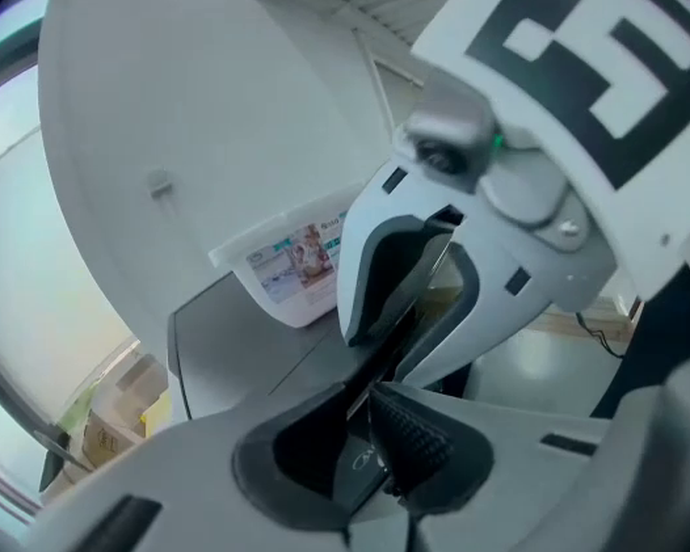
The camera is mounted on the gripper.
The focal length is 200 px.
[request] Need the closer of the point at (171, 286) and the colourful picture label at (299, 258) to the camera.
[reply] The colourful picture label at (299, 258).
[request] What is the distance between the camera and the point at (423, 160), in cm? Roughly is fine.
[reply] Around 7cm.
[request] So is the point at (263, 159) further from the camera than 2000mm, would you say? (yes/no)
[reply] No.
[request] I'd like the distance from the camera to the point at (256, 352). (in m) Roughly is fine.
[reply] Around 0.17m.
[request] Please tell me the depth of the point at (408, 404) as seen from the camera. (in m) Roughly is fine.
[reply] Around 0.06m.
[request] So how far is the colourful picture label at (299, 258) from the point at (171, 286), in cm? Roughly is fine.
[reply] Around 75cm.
